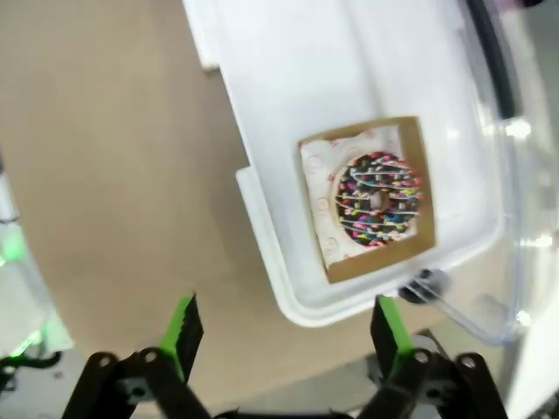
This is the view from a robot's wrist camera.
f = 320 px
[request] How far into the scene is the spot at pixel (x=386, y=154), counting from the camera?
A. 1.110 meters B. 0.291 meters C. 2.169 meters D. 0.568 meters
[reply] B.
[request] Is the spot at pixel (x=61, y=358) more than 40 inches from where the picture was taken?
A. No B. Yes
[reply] A.
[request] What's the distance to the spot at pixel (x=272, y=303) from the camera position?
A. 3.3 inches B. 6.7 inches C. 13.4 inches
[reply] C.
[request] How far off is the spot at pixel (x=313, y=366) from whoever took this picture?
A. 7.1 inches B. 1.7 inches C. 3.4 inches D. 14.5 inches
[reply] D.
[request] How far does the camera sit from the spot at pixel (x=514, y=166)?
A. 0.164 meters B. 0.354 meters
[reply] B.
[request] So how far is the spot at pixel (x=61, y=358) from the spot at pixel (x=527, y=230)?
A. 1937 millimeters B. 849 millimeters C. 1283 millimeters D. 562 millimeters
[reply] B.
